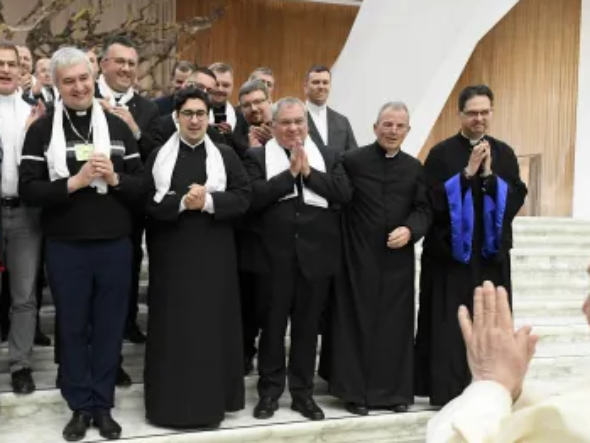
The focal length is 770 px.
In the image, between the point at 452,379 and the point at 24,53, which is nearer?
the point at 452,379

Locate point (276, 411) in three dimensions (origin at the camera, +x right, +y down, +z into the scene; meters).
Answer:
(-0.12, 1.18, 4.73)

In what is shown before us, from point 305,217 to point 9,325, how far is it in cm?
204

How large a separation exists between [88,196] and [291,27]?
46.3 feet

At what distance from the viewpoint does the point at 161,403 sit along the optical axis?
4.25 meters

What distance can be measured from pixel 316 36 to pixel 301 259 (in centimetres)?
1386

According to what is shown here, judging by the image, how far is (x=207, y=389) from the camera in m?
4.29

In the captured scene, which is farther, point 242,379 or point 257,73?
point 257,73

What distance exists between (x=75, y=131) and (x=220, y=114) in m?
1.57

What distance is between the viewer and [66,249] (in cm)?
404

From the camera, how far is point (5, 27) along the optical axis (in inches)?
403

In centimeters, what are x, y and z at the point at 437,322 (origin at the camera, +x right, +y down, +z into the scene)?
(93, 67, 517)

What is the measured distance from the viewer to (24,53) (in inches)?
247

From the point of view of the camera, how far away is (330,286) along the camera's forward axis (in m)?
4.97

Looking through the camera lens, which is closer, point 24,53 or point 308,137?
point 308,137

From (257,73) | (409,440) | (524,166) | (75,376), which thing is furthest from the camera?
(524,166)

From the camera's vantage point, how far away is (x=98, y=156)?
3.87 metres

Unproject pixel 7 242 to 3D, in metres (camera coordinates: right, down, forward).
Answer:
(-1.70, 0.12, 4.45)

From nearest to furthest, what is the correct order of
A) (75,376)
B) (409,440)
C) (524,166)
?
1. (75,376)
2. (409,440)
3. (524,166)

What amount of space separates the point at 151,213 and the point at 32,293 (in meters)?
0.89

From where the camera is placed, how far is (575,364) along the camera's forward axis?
20.9ft

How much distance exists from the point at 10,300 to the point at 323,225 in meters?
2.04

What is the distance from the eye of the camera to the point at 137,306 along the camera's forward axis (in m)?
5.63
